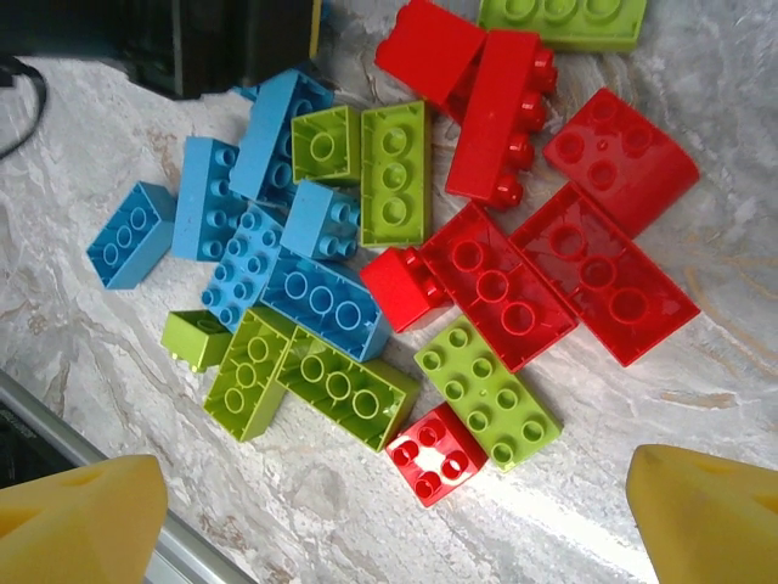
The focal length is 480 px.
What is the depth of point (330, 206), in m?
0.210
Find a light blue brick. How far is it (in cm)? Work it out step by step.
Location: (136, 237)
Opposite edges: (102, 283), (169, 193)
Size in the image = sqrt((169 - 102)^2 + (283 - 193)^2) = 112 px
Real size ≈ 7.0 cm
Depth = focal length * real size / size in the image = 480 * 7.0 / 112 = 30.0 cm
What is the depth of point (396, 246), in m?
0.220
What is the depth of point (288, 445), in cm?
25.8
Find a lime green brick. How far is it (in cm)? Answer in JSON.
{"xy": [571, 24], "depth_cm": 18.9}
